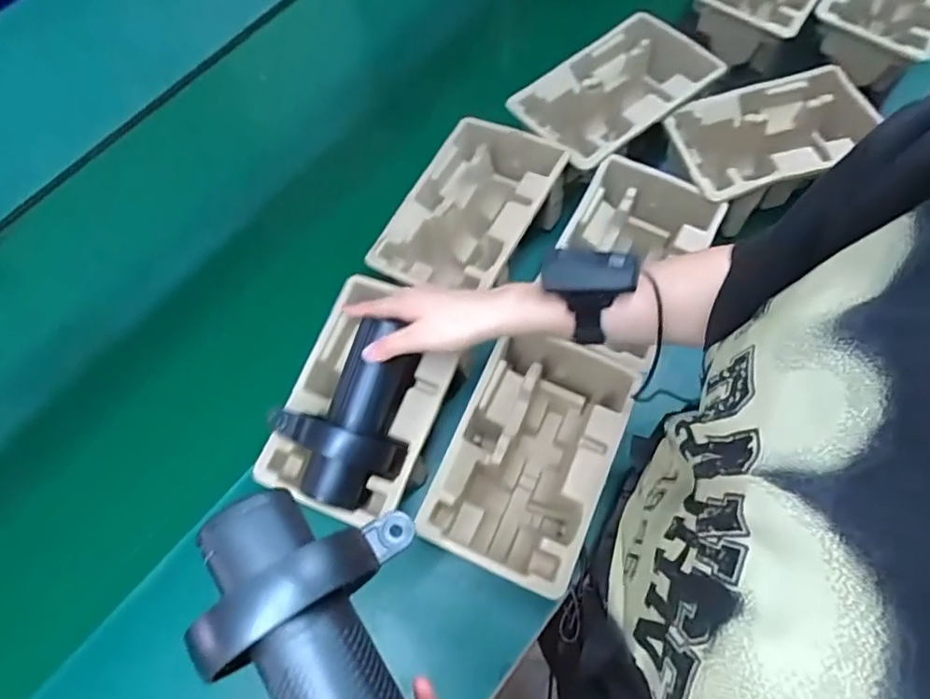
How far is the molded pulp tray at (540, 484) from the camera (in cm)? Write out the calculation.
Opposite edges: (584, 348), (488, 571)
Physical size ≈ 24.5 cm
Size in the image = √((584 - 488)² + (571 - 348)²) = 243 px
Focal length ≈ 590 px
Distance = focal length × physical size / size in the image = 590 × 24.5 / 243 = 59.5 cm
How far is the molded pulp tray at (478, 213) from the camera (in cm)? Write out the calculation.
Opposite edges: (503, 125), (418, 285)
Physical size ≈ 20.8 cm
Size in the image = √((503 - 418)² + (285 - 125)²) = 181 px
Distance = focal length × physical size / size in the image = 590 × 20.8 / 181 = 67.8 cm
